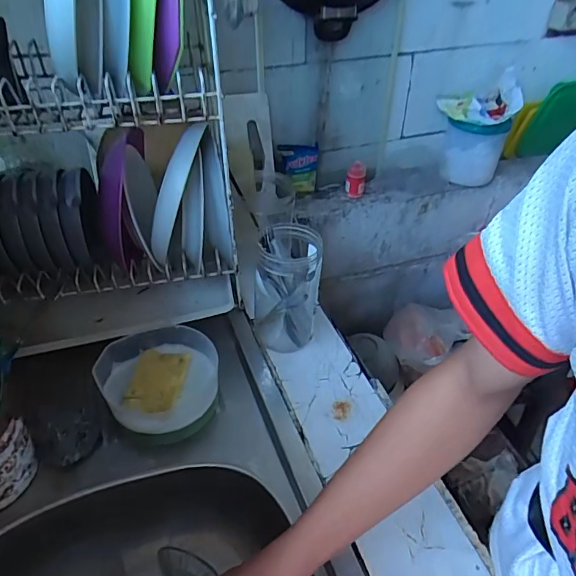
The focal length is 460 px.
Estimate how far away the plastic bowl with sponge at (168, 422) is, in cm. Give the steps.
Edges: (93, 376), (219, 377)
True span ≈ 16.4 cm
Span in pixels = √((219 − 93)² + (377 − 376)²) = 126 px
Distance from the camera = focal length × true span / span in pixels = 460 × 16.4 / 126 = 59.9 cm
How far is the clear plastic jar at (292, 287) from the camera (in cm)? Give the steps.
Edges: (293, 223), (279, 352)
True span ≈ 18.4 cm
Span in pixels = √((293 − 279)² + (352 − 223)²) = 130 px
Distance from the camera = focal length × true span / span in pixels = 460 × 18.4 / 130 = 65.1 cm
